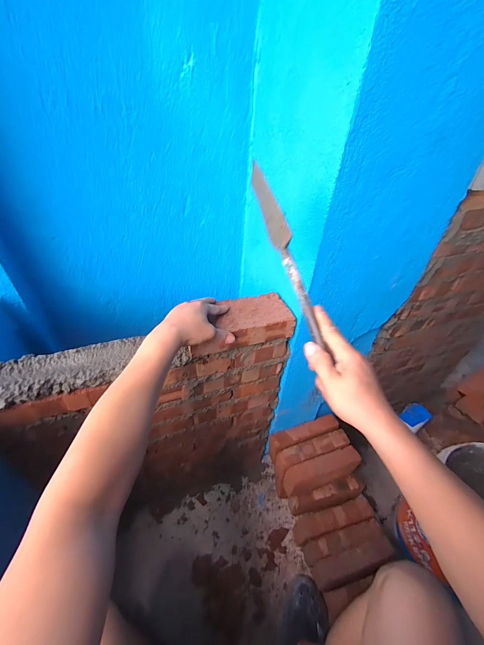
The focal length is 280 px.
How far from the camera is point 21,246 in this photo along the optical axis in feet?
2.014

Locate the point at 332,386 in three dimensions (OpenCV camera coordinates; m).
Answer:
(0.112, 0.079, 0.348)

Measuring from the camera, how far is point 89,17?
45.2 centimetres

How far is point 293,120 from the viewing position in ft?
1.551

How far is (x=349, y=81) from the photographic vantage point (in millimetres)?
345

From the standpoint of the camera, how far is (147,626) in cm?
67.3

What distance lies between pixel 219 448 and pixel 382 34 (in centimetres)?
85.5

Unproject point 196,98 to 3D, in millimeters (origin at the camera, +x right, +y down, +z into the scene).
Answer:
(-90, -443, 557)

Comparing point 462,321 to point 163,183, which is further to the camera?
point 462,321

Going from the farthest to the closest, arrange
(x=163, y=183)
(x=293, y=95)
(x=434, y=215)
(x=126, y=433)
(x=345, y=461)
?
(x=345, y=461) > (x=163, y=183) > (x=434, y=215) > (x=293, y=95) > (x=126, y=433)

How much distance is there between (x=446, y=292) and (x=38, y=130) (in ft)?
3.102

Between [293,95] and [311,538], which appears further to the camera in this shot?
[311,538]

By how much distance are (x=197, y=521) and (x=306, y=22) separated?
1144 mm

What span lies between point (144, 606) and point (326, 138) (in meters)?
1.072

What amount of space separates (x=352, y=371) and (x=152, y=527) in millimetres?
827

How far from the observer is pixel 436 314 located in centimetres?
76.3

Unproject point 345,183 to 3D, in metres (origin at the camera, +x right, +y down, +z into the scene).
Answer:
(0.151, -0.202, 0.408)

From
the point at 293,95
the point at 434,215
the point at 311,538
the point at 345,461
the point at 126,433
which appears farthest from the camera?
the point at 345,461

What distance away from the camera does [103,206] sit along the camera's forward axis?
24.50 inches

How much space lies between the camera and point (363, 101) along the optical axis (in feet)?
1.128

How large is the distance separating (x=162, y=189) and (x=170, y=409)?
0.494m

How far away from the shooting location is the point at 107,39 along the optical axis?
1.550 feet
